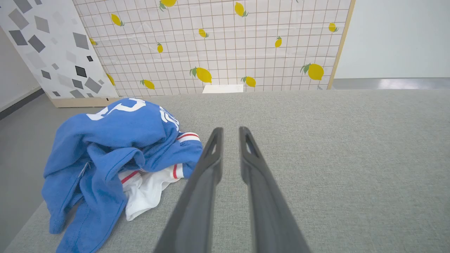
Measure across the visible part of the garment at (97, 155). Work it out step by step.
Real span ≈ 15.7 cm
Edge pixels: (69, 118), (141, 213)
Apparent span = √((141 − 69)² + (213 − 118)²) = 119 px
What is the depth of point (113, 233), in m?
0.202
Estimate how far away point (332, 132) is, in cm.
29.0
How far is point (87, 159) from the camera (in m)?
0.225
